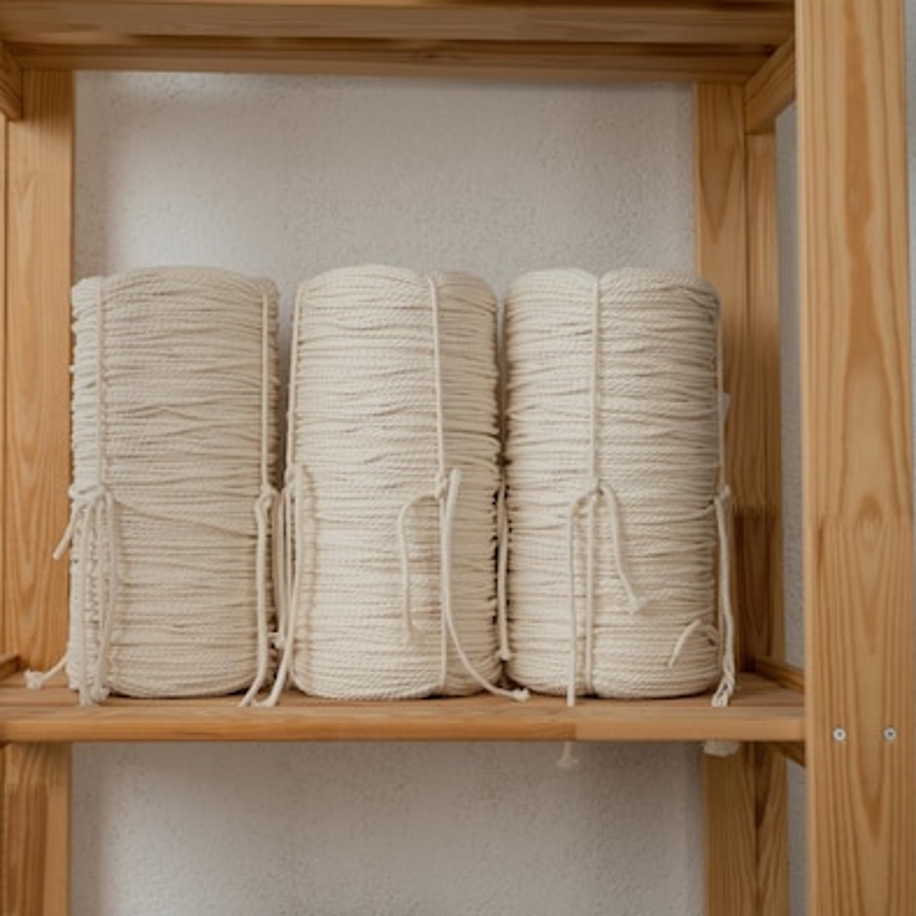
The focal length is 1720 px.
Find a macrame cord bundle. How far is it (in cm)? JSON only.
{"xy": [389, 491], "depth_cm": 94.0}
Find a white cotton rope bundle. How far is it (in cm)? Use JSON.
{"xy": [617, 484], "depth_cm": 94.0}
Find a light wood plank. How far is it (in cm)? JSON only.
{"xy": [394, 717], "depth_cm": 88.1}
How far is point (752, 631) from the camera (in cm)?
107.6
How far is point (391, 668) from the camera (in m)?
0.93
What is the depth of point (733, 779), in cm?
108.6
